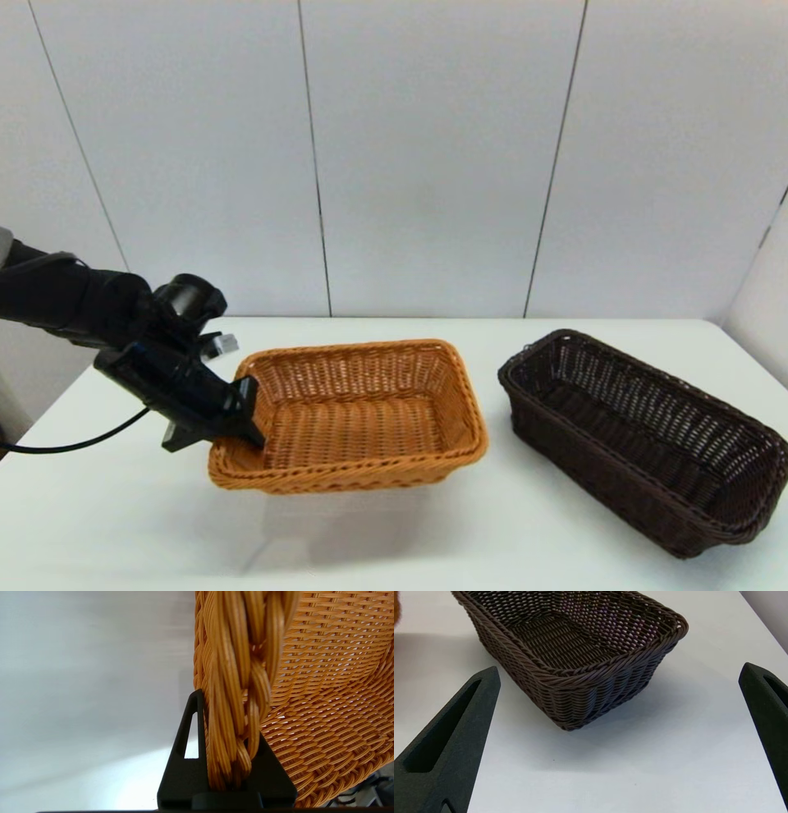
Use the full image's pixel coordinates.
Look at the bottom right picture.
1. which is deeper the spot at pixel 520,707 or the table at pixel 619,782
the spot at pixel 520,707
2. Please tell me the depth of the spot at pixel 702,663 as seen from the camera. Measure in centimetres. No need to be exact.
about 44 cm
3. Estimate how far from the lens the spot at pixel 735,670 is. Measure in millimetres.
about 430 mm
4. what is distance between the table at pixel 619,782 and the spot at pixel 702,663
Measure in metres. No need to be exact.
about 0.23 m
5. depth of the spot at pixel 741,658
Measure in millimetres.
about 453 mm
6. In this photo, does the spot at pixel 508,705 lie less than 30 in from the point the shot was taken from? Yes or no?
yes
